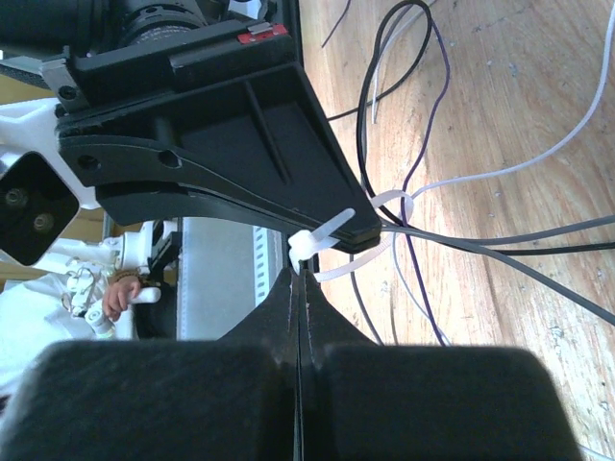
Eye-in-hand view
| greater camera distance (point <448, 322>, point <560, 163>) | point <448, 322> |
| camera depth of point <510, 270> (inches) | 7.3 |
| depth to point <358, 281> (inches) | 11.3 |
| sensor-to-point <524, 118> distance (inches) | 7.3 |
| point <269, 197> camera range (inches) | 5.5 |
